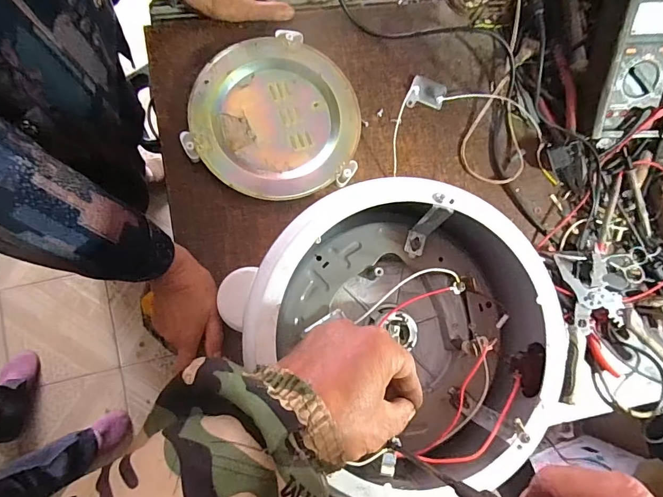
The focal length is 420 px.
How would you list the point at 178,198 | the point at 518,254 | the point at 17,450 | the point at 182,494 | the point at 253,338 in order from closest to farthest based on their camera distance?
the point at 182,494 < the point at 253,338 < the point at 518,254 < the point at 178,198 < the point at 17,450

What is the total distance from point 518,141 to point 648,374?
346 millimetres

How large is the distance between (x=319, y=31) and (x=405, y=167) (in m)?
0.211

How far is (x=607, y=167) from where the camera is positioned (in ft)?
1.950

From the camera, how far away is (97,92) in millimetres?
467

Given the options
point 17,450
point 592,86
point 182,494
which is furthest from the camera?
point 17,450

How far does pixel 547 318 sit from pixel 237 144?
1.238 feet

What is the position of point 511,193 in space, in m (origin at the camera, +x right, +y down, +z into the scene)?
(0.238, -0.073, 0.563)

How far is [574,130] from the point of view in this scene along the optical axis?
1.831ft

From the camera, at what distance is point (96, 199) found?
34.4cm

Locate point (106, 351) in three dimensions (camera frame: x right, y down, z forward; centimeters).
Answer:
(-60.0, 27.6, 110.1)

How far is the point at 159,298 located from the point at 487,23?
568mm

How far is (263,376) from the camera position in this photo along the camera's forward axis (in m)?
0.257

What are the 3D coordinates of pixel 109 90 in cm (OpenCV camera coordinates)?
(-26.8, -19.1, 49.9)

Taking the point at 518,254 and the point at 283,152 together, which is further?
the point at 283,152

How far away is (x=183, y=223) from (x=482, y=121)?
0.411 meters

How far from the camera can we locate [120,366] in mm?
1109

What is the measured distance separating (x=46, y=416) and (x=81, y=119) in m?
0.930

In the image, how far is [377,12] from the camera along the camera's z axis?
1.869 feet

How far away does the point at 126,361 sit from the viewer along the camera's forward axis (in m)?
1.114

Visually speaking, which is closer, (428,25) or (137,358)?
(428,25)

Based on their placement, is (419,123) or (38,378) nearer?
(419,123)

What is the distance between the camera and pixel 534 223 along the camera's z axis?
0.562m
